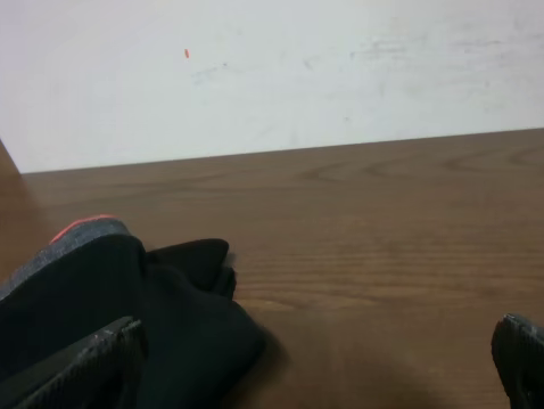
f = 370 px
6 centimeters forward along the gripper axis — would that still leave it short of the dark garment at (92, 281)? (Y/N) Y
hmm, the dark garment at (92, 281)... left of my hand or right? left
